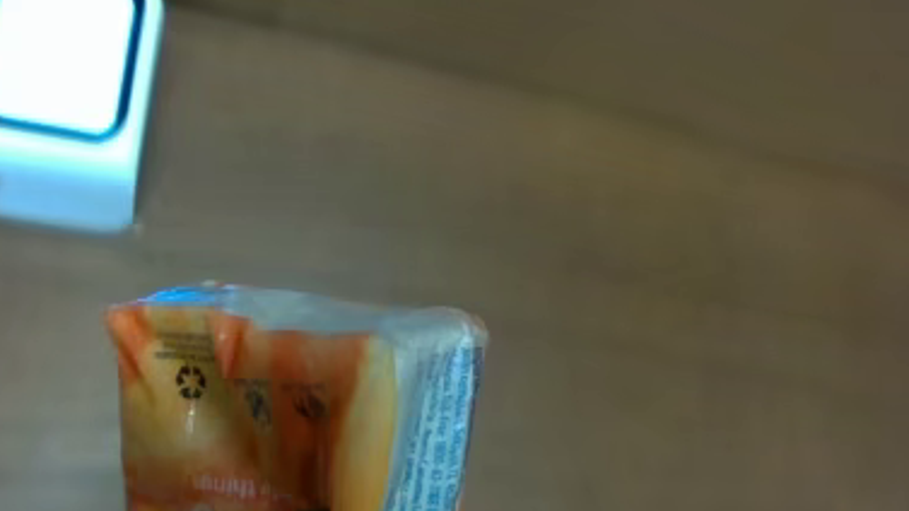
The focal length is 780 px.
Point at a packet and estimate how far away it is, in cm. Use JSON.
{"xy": [297, 391], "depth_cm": 9.0}
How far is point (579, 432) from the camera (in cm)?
45.9
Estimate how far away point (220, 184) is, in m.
0.454
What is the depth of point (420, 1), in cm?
46.6
